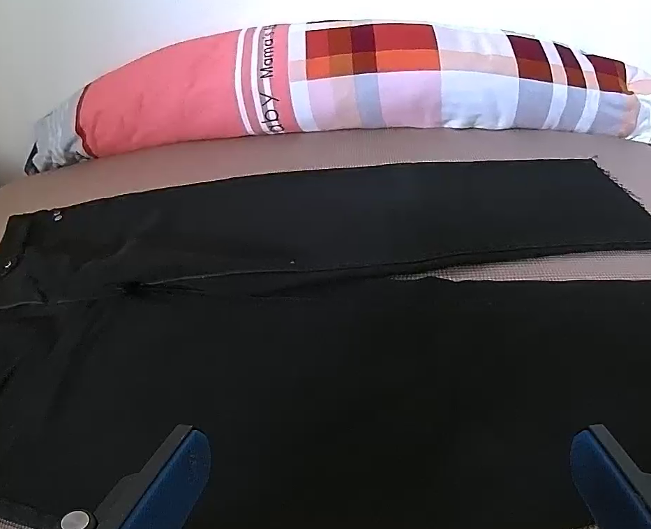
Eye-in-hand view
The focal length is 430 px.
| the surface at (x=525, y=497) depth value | 6.9 inches. |
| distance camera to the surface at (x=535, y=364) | 9.4 inches. |
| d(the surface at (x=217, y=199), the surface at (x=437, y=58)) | 12.7 inches. |
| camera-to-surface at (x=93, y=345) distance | 11.4 inches. |
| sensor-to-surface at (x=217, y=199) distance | 17.5 inches. |
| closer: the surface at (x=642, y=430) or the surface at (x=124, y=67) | The surface at (x=642, y=430). |
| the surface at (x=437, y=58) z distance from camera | 19.5 inches. |
